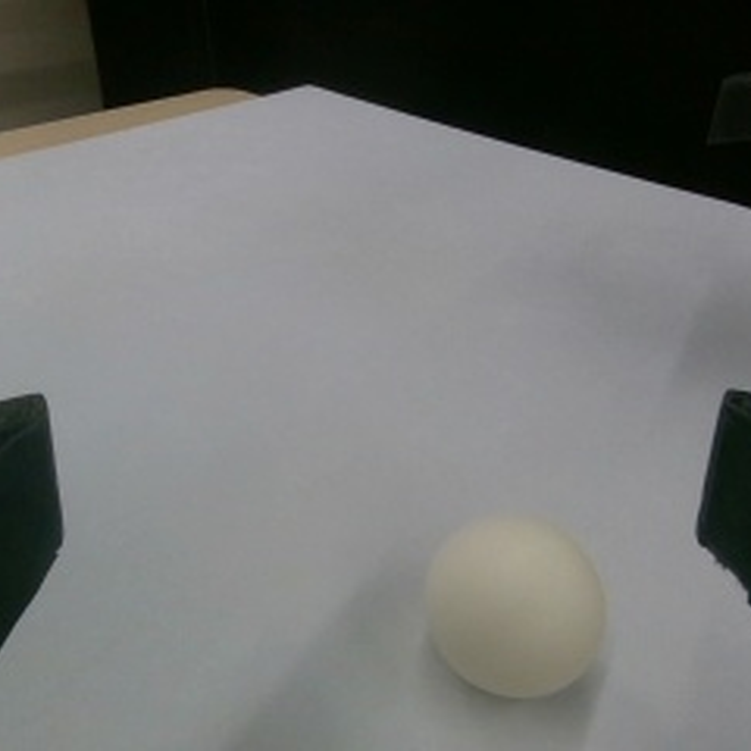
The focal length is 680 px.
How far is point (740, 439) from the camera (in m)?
0.078
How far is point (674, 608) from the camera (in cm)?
18.5
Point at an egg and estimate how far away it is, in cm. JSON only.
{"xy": [514, 589], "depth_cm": 14.6}
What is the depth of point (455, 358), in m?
0.274
